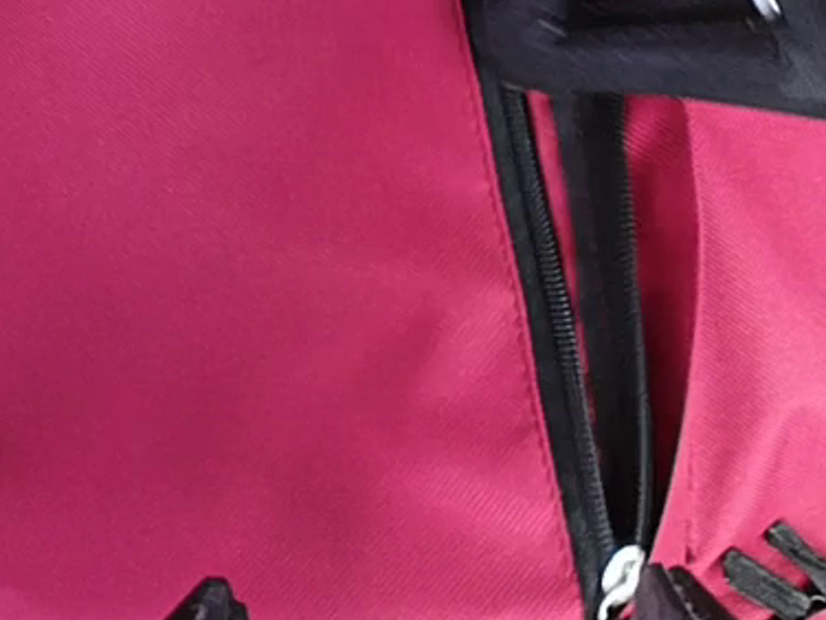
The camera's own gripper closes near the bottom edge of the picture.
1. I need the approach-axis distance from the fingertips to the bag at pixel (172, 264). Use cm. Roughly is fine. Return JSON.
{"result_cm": 7}
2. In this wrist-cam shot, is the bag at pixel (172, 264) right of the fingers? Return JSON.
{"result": false}
